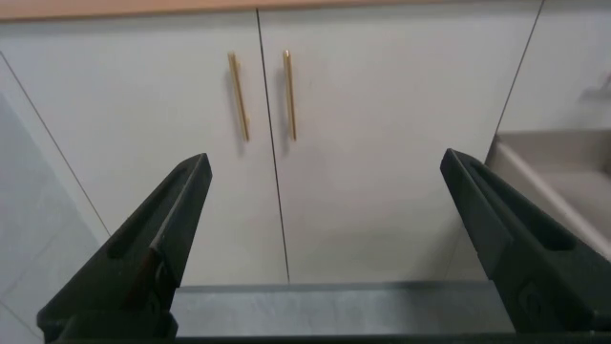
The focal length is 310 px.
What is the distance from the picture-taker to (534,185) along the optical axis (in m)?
0.49

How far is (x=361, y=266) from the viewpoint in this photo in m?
0.77

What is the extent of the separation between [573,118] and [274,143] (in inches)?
20.60

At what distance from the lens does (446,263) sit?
30.37 inches

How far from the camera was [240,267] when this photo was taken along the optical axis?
767mm

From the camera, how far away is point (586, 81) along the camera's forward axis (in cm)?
49.6

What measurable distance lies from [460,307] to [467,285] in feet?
0.24

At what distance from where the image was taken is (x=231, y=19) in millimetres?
432

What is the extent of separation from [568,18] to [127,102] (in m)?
0.68

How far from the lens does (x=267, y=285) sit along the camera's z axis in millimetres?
815

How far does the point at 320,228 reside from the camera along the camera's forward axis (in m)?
0.69

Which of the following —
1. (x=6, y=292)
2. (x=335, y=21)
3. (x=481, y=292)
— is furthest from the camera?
(x=481, y=292)

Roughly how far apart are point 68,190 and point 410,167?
2.223 ft

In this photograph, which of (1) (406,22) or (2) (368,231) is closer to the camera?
(1) (406,22)

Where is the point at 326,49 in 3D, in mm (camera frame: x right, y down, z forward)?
(30, -185, 460)

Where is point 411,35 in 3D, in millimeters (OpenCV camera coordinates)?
(154, -201, 450)

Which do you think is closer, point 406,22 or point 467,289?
point 406,22

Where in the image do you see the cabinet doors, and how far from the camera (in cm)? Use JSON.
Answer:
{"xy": [267, 143], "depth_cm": 55.8}
